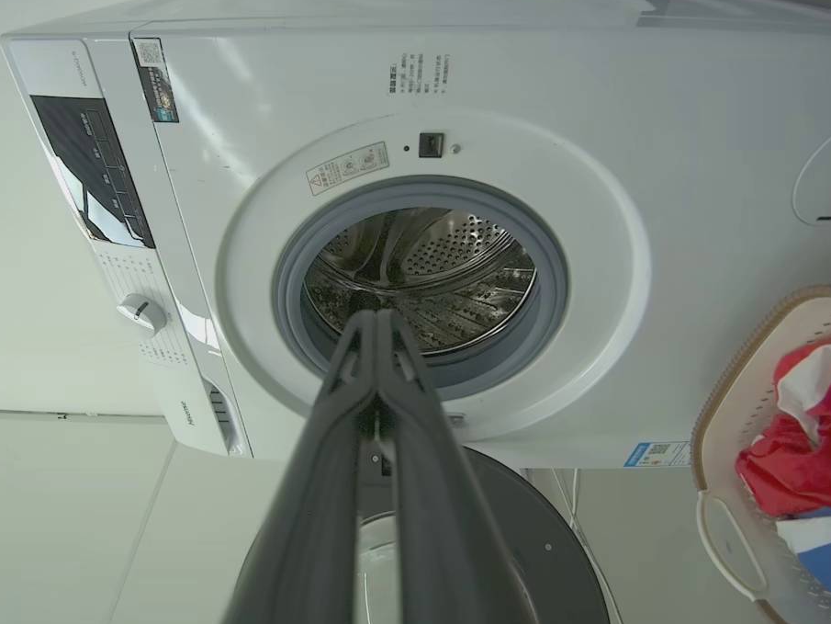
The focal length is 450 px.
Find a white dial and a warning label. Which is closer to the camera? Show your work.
White dial: pixel (139, 310), depth ≈ 53.1 cm
Warning label: pixel (367, 158), depth ≈ 41.8 cm
Comparison: 41.8 < 53.1
Answer: warning label
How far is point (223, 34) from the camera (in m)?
0.341
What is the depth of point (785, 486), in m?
0.437
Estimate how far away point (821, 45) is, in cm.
33.2
